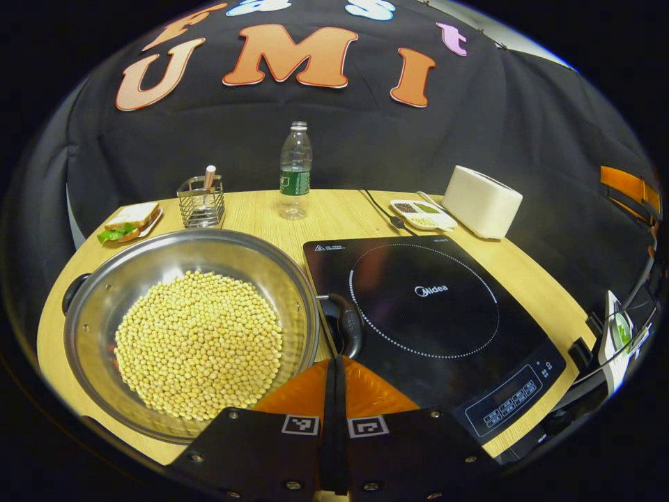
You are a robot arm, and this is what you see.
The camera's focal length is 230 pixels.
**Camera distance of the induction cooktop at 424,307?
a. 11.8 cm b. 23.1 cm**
b. 23.1 cm

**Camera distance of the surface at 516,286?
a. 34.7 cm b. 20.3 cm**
a. 34.7 cm

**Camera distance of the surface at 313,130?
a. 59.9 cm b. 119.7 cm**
a. 59.9 cm

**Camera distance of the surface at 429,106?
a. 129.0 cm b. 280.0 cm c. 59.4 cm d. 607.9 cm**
c. 59.4 cm

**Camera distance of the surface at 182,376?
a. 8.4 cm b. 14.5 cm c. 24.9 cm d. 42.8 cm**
b. 14.5 cm

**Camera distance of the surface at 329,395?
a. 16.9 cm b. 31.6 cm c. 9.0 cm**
c. 9.0 cm

